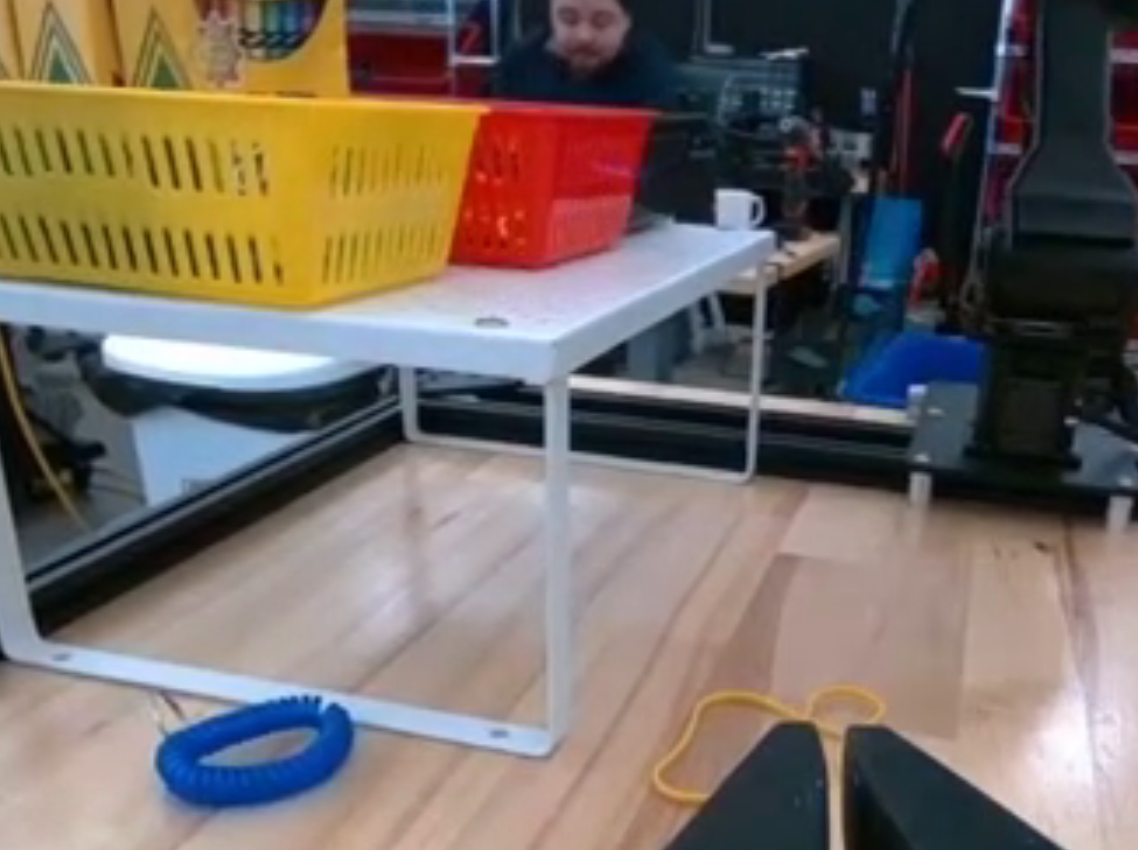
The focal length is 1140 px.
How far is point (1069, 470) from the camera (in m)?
0.621
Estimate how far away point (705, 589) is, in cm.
50.4
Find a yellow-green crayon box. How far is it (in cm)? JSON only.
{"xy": [229, 12], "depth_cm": 33.0}
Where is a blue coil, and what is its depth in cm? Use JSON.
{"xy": [208, 785], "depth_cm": 33.3}
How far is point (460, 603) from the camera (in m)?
0.479
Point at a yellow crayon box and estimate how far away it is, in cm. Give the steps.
Location: (68, 29)
Edge pixels: (17, 21), (111, 9)
Apparent size = √((111 - 17)² + (21 - 9)²) = 95 px
Actual size ≈ 2.8 cm
Distance = focal length × actual size / apparent size = 1140 × 2.8 / 95 = 33.6 cm
